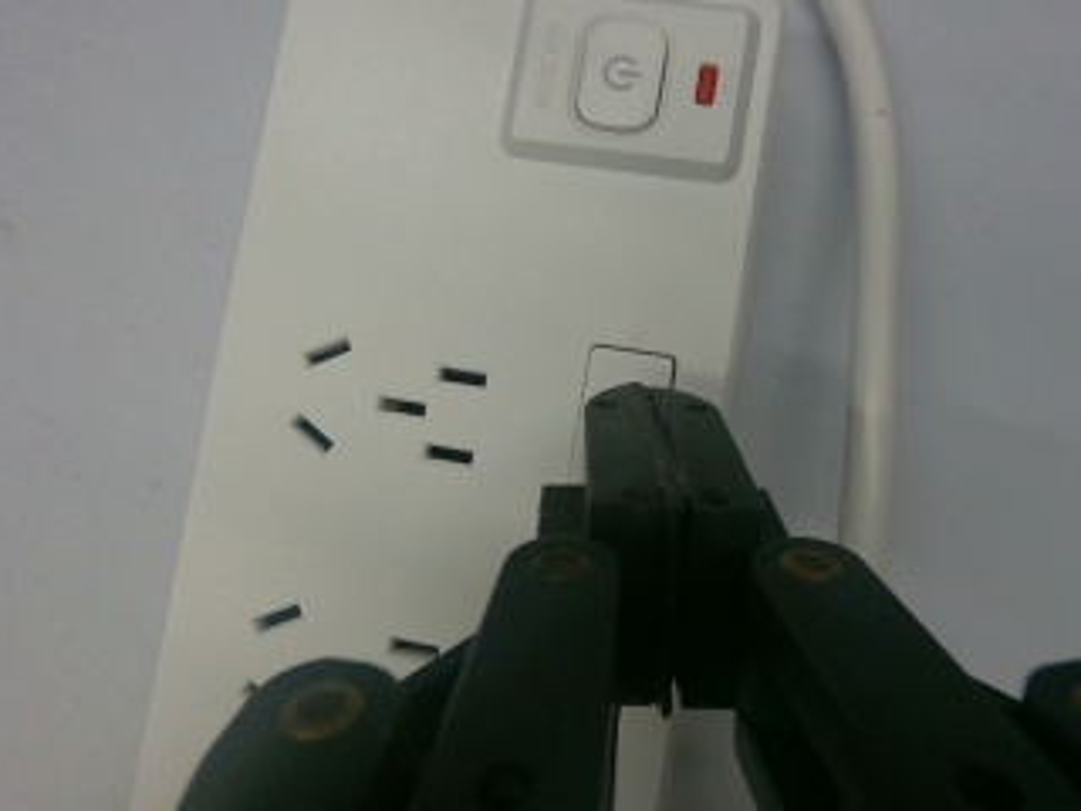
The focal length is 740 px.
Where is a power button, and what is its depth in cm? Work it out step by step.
Pixel: (623, 62)
Opposite edges: (581, 68), (661, 82)
Apparent size = sqrt((661 - 581)^2 + (82 - 68)^2) = 81 px
Physical size: about 1.3 cm
Distance from the camera = focal length * physical size / apparent size = 740 * 1.3 / 81 = 11.9 cm
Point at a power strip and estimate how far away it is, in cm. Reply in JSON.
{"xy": [494, 255], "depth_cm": 12.0}
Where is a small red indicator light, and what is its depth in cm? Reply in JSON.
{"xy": [707, 79], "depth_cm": 11.5}
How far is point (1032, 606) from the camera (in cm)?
12.9
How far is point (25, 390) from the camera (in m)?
0.153
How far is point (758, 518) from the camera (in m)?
0.074
